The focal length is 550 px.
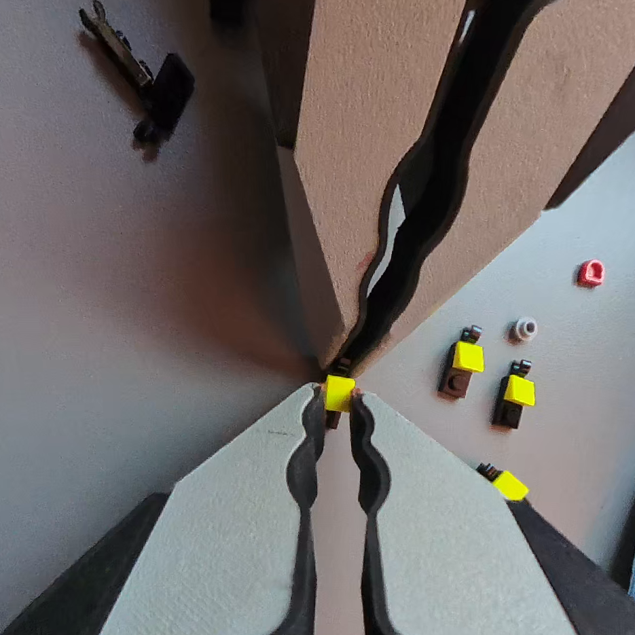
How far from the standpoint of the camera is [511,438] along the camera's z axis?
173mm

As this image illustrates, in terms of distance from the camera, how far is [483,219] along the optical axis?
126mm

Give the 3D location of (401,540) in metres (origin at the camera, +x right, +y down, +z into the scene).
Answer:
(0.014, 0.036, 0.080)

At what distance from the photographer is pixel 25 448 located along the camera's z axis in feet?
0.457

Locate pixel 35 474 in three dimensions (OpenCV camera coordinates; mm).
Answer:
(-73, 42, 139)

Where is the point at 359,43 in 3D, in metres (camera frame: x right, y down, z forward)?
(0.008, -0.043, 0.105)

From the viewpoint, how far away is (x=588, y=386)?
7.20 inches

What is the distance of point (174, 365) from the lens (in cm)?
15.2

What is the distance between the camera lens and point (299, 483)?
3.93 inches

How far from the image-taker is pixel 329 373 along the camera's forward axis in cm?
15.8

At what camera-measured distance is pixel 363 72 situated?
0.108m

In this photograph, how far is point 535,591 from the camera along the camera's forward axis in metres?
0.069
